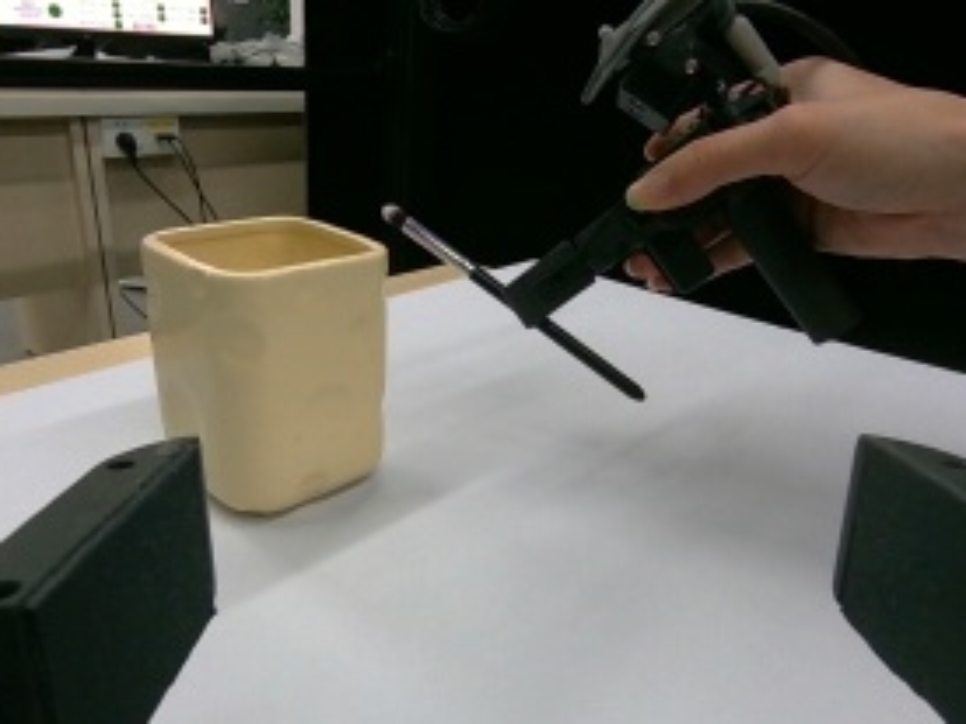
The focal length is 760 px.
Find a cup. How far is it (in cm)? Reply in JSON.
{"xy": [271, 358], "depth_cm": 29.0}
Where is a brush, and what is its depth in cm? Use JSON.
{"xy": [512, 302], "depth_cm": 35.9}
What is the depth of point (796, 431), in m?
0.447
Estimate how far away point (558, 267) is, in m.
0.347
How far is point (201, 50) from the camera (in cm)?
185.9
